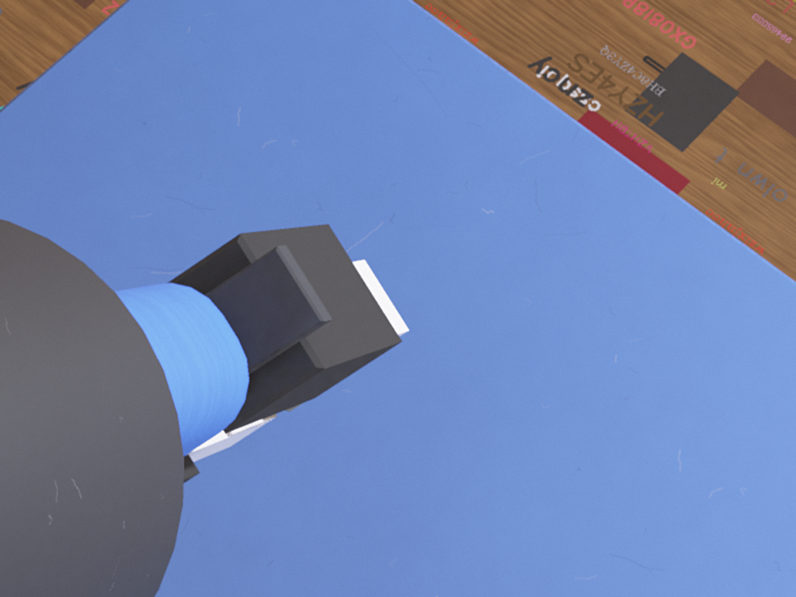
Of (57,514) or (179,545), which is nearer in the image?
(57,514)

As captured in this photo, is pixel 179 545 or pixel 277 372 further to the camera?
pixel 179 545

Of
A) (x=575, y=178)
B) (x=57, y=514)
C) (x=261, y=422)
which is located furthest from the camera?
(x=575, y=178)

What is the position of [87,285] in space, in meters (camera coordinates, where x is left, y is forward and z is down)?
(0.043, 0.298, -0.002)

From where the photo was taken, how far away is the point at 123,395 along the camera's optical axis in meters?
0.29

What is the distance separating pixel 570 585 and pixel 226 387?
0.28 meters

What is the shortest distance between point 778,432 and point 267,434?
0.493 ft

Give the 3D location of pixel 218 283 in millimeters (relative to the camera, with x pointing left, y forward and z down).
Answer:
(31, 375, -3)

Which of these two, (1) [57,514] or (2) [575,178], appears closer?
(1) [57,514]

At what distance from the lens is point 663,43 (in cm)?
180.3

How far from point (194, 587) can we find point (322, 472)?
0.165ft

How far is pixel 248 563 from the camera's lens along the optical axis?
60.9 centimetres

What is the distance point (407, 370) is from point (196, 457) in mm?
181

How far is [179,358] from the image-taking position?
0.33 metres

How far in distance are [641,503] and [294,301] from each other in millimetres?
275

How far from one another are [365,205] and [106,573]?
392 mm

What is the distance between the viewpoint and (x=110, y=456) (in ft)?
0.91

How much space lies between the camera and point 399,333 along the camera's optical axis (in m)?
0.48

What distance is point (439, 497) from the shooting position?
2.032 ft

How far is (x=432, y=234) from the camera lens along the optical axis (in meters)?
0.66

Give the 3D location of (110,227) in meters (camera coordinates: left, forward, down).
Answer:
(0.088, 0.659, -0.022)

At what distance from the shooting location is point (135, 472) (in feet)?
0.93

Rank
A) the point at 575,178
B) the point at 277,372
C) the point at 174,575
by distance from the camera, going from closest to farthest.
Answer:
the point at 277,372, the point at 174,575, the point at 575,178
